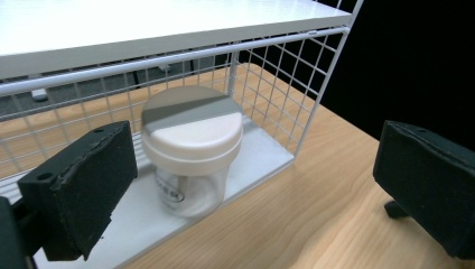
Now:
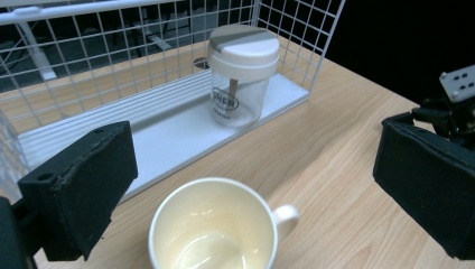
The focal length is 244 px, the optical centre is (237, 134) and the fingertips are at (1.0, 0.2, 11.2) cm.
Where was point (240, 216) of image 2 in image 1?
out of view
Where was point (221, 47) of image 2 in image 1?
[152, 129]
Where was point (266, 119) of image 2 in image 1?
[234, 197]
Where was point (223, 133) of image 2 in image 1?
[170, 225]
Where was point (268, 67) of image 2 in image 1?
[221, 158]
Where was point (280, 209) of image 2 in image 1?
out of view
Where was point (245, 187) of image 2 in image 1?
out of view
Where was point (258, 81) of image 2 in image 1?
[210, 172]
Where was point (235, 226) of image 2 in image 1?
out of view
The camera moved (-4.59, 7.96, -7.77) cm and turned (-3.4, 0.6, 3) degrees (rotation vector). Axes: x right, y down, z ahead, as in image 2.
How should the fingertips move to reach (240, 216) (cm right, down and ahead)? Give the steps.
Same point in image 1: out of view, so can't triangulate
Depth ≈ 20.6 cm
Right of the camera = (x - centre x) * depth / focal length = (240 - 237) * 20.6 / 244 = 0.3 cm
Down from the camera = (y - centre y) * depth / focal length = (216 - 134) * 20.6 / 244 = 6.9 cm
Offset = (right, down, depth) - fingertips = (0.3, 6.9, 20.6) - (1.0, 0.2, 11.2) = (-0.7, 6.7, 9.4) cm
Between the fingers? no
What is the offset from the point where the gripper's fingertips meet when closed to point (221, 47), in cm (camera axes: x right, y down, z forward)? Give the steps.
Same point in image 1: (152, 129)
Lens distortion: small
With the camera's turn undone = (152, 129) rotated by (3.4, -0.6, -3) degrees = (148, 119)
Disparity in x = 148 - 221 = -73 px
Pixels from centre = 148 - 237 = -89 px
Depth = (focal length * move right - pixels from centre * move ahead) / disparity = (244 * (-4.59) - (-89) * (-7.77)) / (-73) = (-1119.96 - 691.53) / (-73) = -1811.49 / (-73) = 24.8 cm
Right of the camera = (x - centre x) * depth / focal length = (221 - 237) * 24.8 / 244 = -1.6 cm
Down from the camera = (y - centre y) * depth / focal length = (47 - 134) * 24.8 / 244 = -8.8 cm
Offset = (right, down, depth) - fingertips = (-1.6, -8.8, 24.8) - (1.0, 0.2, 11.2) = (-2.6, -9.0, 13.6) cm
Between the fingers? no
